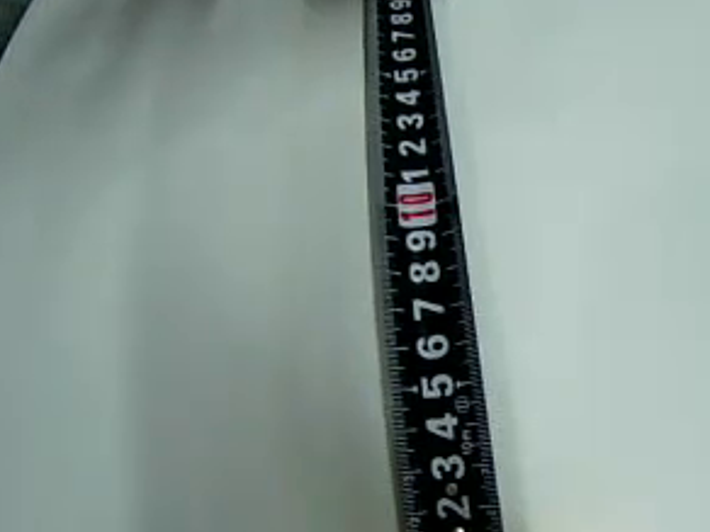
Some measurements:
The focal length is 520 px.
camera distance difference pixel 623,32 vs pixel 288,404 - 2.2cm
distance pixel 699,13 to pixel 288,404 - 21.9cm
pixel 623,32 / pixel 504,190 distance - 8.9cm
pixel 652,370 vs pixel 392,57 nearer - pixel 652,370
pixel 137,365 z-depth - 15.7cm
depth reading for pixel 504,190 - 14.9cm
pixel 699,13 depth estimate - 16.1cm
